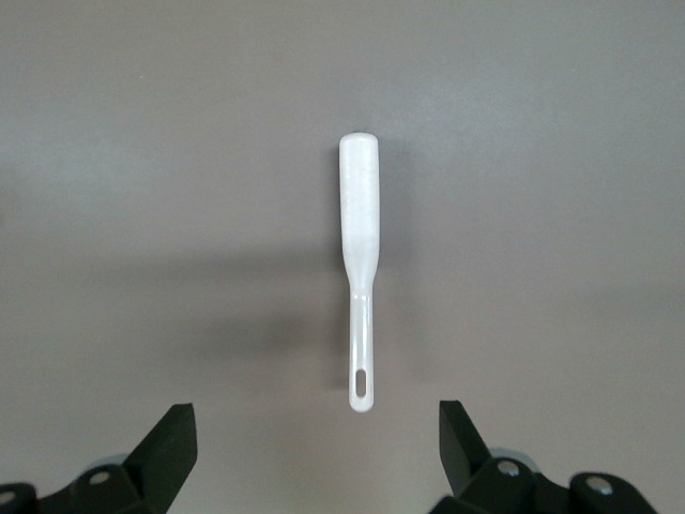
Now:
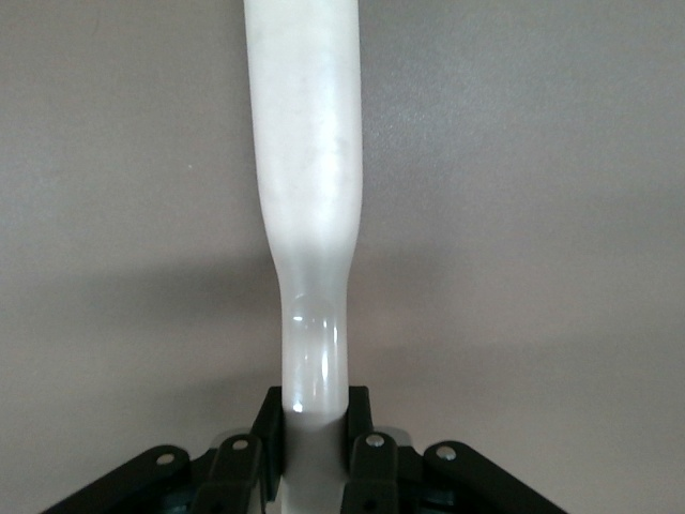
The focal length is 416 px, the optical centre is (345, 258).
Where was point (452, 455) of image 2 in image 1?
on the gripper
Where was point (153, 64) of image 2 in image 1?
[302, 190]
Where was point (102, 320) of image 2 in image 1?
[268, 291]
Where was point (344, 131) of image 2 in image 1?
[379, 233]
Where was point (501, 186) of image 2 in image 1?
[440, 248]
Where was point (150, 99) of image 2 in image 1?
[299, 203]
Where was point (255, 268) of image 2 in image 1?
[336, 274]
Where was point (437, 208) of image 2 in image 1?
[413, 255]
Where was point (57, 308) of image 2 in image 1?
[250, 285]
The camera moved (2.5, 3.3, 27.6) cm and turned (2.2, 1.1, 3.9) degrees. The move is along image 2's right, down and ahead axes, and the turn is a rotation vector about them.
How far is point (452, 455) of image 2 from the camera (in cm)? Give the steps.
Match in image 1: it moves with the camera, so can't triangulate
Depth by eye ≈ 10.7 cm
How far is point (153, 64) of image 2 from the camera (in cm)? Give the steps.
Match in image 1: (302, 190)
Lens distortion: small
Without the rotation = (302, 190) rotated by (-2.2, -1.1, -3.9) degrees = (290, 209)
Parallax in y = 209 − 64 = 145 px
Pixels from centre = 209 − 258 = -49 px
Depth = (focal length × move down − pixels from centre × move ahead) / parallax = (416 × 3.3 − (-49) × 27.6) / 145 = (1372.8 − (-1352.4)) / 145 = 2725.2 / 145 = 18.8 cm
